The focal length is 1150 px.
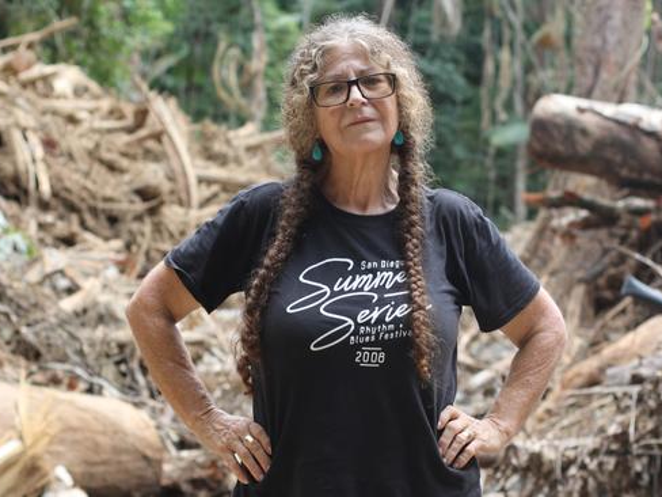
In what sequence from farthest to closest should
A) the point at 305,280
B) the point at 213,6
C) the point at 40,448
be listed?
the point at 213,6
the point at 40,448
the point at 305,280

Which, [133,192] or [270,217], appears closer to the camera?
[270,217]

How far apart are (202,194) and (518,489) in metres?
5.74

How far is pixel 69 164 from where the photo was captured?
932cm

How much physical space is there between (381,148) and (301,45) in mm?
334

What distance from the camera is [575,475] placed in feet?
16.6

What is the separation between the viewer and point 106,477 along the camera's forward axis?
5.00 metres

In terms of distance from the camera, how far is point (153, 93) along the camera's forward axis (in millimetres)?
11408

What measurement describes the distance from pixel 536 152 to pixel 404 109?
4601 millimetres

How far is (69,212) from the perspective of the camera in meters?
9.01

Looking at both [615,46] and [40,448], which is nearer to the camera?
[40,448]

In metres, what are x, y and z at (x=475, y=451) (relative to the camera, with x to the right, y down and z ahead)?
(0.34, 0.48, 2.72)

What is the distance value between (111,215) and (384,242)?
6816 mm

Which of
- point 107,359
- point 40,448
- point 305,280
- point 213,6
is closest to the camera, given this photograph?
point 305,280

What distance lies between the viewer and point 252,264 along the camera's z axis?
9.08 feet

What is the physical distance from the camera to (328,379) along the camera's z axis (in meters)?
2.55

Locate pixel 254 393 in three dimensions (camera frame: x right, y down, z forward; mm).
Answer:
(-185, 348, 2769)

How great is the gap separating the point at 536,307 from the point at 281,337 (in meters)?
0.69

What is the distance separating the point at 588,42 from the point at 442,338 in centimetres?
795

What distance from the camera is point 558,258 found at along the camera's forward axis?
28.8 feet

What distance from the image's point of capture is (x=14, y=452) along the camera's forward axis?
428 centimetres

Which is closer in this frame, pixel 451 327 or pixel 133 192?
pixel 451 327

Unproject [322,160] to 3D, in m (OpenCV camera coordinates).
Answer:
(-0.02, -0.22, 2.84)
